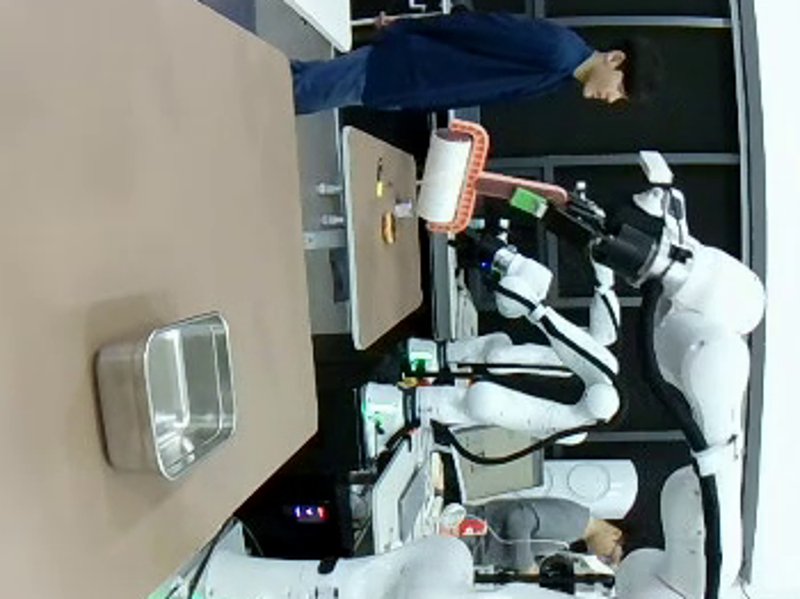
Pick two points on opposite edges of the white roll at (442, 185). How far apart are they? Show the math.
Physical size ≈ 10.2 cm
Edges: (434, 223), (454, 136)
Apparent size = √((454 − 434)² + (223 − 136)²) = 89 px
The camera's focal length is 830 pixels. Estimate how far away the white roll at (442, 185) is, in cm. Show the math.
Distance = focal length × physical size ÷ apparent size = 830 × 10.2 ÷ 89 = 95.1 cm
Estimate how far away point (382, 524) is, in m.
2.387
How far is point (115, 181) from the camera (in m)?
0.678
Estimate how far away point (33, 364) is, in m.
0.556
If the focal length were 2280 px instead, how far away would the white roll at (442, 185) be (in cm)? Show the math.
Distance = focal length × physical size ÷ apparent size = 2280 × 10.2 ÷ 89 = 261.3 cm
